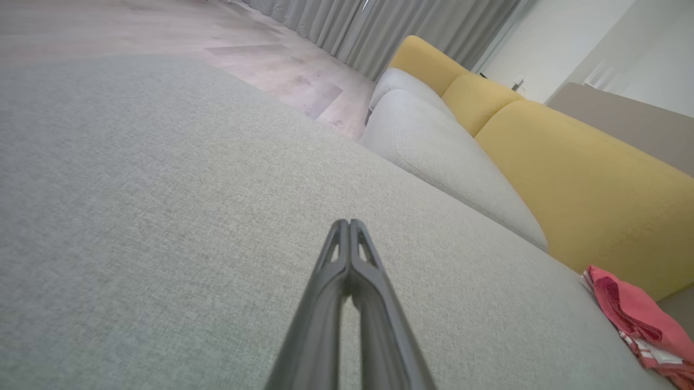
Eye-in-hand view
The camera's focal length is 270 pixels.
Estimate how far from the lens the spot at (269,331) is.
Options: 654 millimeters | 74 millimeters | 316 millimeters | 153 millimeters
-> 153 millimeters
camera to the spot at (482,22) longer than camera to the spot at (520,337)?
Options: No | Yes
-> Yes
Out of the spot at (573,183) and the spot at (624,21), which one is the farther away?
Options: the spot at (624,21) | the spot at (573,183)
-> the spot at (624,21)
